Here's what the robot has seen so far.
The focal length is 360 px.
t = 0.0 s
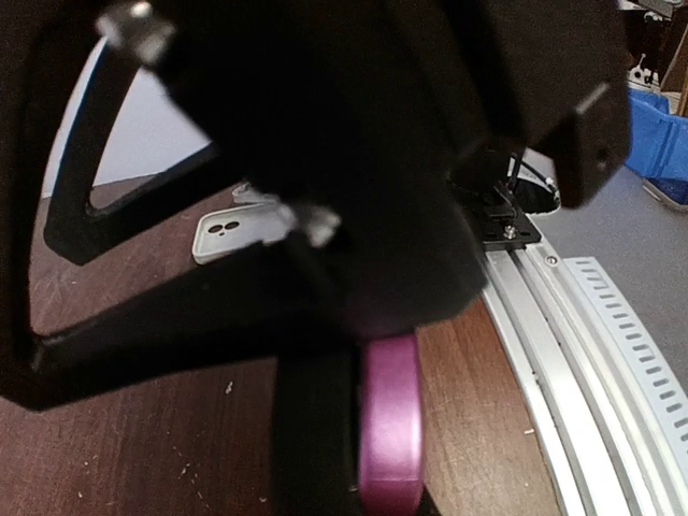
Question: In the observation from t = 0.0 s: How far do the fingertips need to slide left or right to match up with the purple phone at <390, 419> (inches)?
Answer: To line the gripper up with the purple phone at <390, 419>, it needs to move 0.2 in to the right.

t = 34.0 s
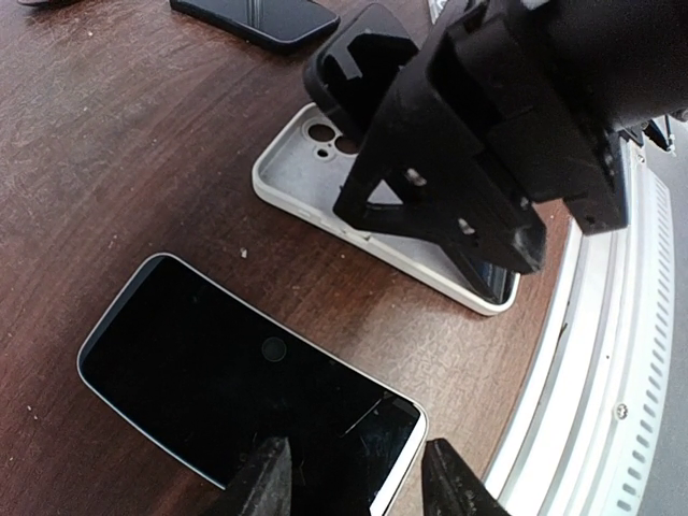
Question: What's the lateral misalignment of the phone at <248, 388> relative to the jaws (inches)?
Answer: The left/right displacement of the phone at <248, 388> relative to the tool tip is 1.7 in to the left.

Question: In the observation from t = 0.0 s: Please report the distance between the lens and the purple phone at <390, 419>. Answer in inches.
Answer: From where the picture was taken, the purple phone at <390, 419> is about 2.2 in away.

